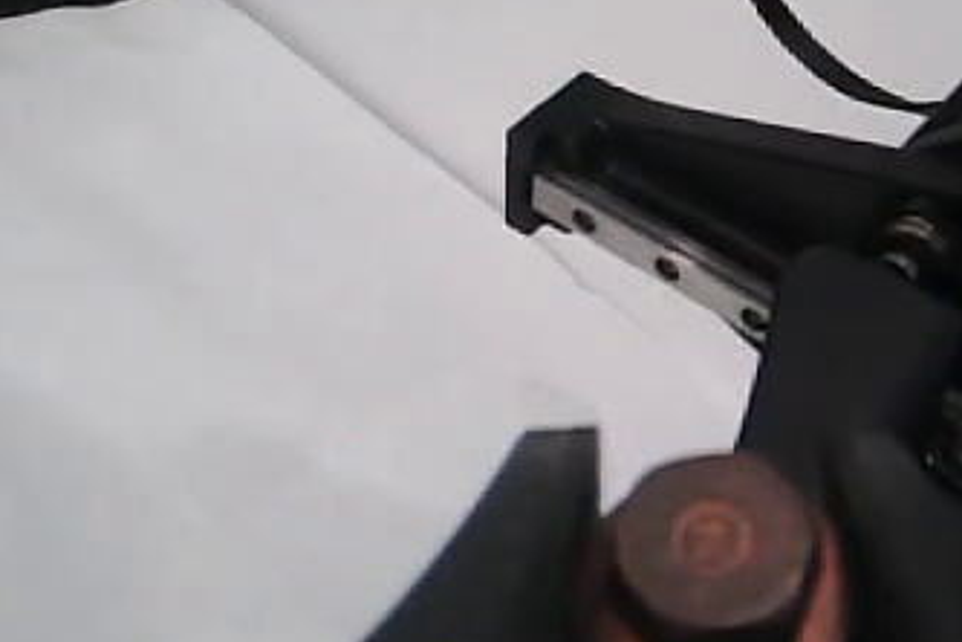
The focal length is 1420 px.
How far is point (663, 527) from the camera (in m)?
0.09
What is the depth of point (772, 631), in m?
0.08
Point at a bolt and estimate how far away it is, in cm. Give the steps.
Position in the image: (717, 550)
Edges: (611, 565), (816, 565)
Apparent size = 816 - 611 = 205 px
True size: about 1.2 cm
Depth = focal length * true size / apparent size = 1420 * 1.2 / 205 = 8.3 cm
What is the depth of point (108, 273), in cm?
60.7
